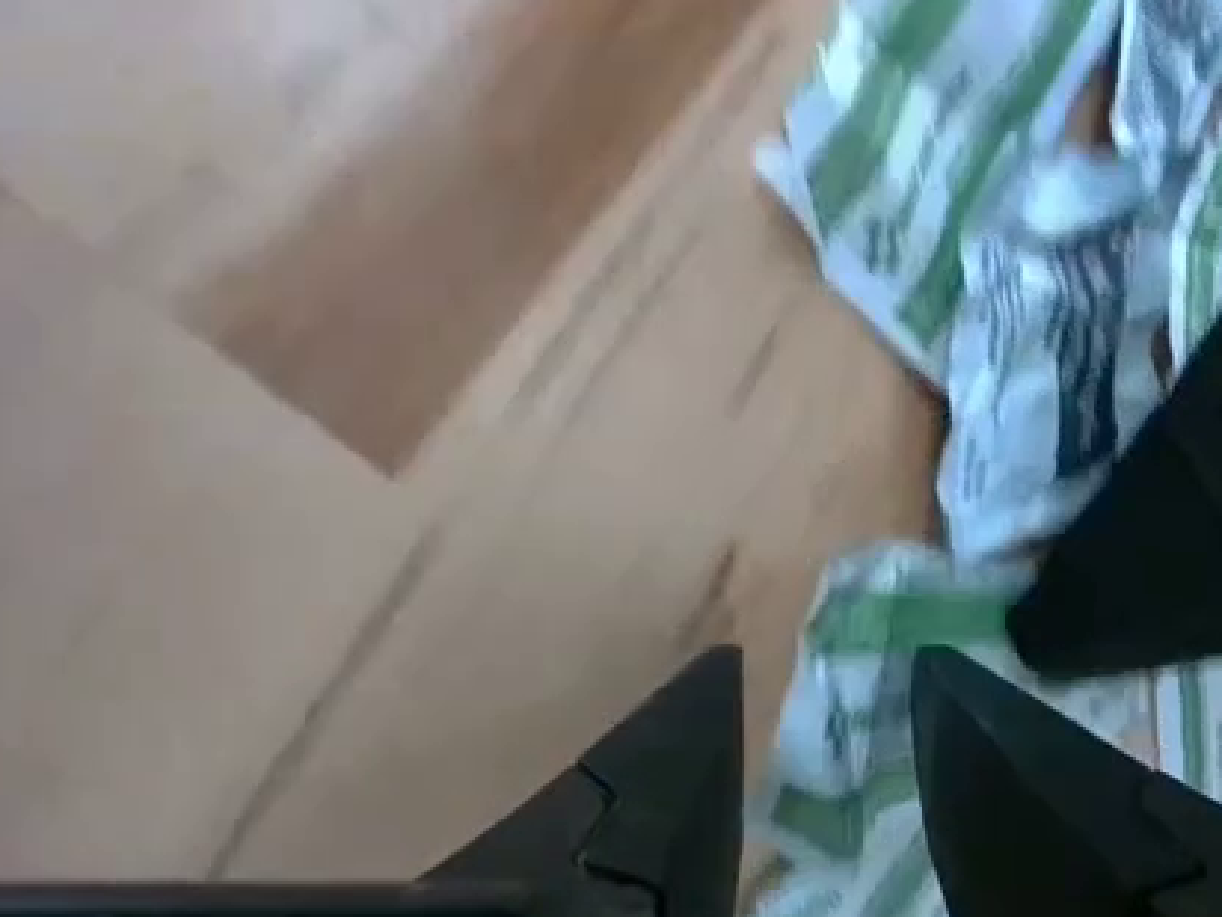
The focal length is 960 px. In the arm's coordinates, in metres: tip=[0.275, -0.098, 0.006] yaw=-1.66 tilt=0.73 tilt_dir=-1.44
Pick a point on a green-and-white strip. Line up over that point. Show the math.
Green-and-white strip: pixel (867, 609)
Going straight down, the gripper lands at: (788, 682)
Gap right in the image ≈ 0.012 m
Gap up in the image ≈ 0.007 m
Image right, in the arm's axes = (cos(yaw), sin(yaw)) = (cos(-1.66), sin(-1.66)) = (-0.089, -0.996)
Image up, in the arm's axes = (-sin(yaw), cos(yaw)) = (0.996, -0.089)
Move = gap right × image right + gap up × image up = 0.012 × (-0.089, -0.996) + 0.007 × (0.996, -0.089) = (0.006, -0.013) m
Target = tip + move = (0.275, -0.098) + (0.006, -0.013) = (0.281, -0.111) m
Length of the move = √(0.006² + (-0.013)²) = 0.014 m
Lined up before moving (within 0.02 m)? 0.014 < 0.02, so yes
